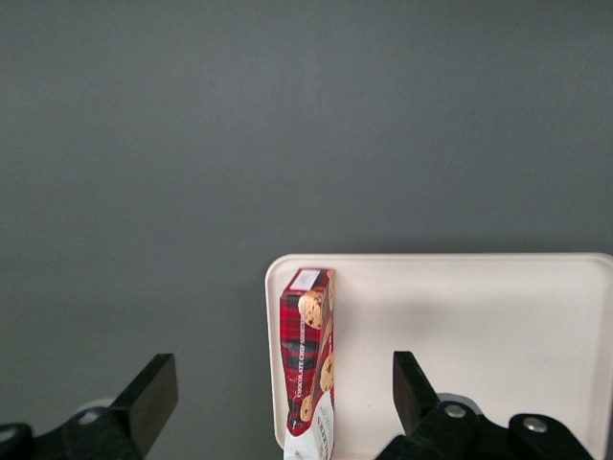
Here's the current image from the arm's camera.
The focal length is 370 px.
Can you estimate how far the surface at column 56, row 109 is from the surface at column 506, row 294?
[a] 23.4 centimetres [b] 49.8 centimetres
[b]
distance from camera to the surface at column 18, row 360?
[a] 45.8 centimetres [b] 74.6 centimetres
[a]
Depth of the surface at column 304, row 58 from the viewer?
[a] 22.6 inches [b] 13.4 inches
[b]
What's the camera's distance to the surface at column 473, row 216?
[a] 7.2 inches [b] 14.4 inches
[b]
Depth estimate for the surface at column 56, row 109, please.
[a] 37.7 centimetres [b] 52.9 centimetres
[a]
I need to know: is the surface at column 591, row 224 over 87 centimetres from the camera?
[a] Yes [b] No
[b]
